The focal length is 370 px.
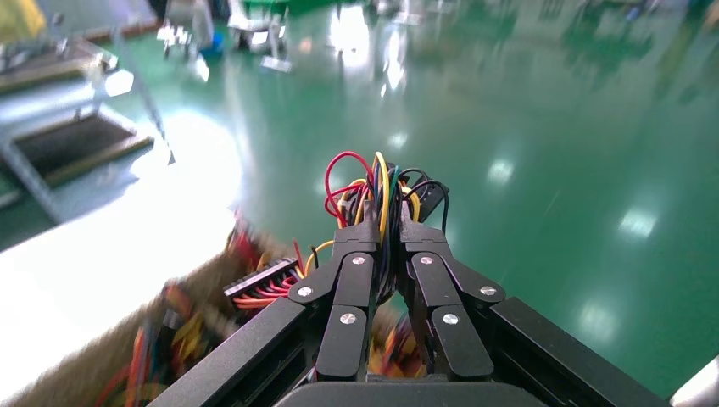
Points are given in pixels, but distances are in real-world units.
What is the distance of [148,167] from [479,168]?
1.677m

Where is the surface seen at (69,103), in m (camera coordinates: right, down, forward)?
(-1.141, -0.409, 1.429)

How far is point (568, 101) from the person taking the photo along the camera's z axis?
106.30 inches

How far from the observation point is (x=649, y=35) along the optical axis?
385.9cm

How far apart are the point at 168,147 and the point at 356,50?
2622 mm

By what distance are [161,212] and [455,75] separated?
9.281 feet

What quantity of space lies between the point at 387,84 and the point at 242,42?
191.3 centimetres

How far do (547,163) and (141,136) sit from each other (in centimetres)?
208.5

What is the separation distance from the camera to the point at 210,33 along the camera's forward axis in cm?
399.6

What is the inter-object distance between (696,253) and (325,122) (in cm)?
213.7

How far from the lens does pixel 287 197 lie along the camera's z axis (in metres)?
2.014

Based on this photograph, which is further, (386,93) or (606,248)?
(386,93)

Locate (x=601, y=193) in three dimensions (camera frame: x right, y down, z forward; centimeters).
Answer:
(121.8, -7.1, 186.8)

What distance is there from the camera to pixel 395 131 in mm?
2464

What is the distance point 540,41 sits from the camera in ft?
12.519

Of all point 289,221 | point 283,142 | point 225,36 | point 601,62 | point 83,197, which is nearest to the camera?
point 83,197

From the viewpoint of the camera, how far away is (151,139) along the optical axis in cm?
164.2

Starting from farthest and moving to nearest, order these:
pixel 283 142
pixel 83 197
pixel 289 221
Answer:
pixel 283 142 > pixel 289 221 > pixel 83 197

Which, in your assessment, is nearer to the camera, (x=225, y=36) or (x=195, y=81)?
(x=195, y=81)

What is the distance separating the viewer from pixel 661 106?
258.3cm

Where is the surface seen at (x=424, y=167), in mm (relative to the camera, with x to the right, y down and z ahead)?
(358, -231, 2132)

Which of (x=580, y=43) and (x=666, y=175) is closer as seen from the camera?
(x=666, y=175)

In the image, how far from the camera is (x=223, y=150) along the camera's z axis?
2.440 metres
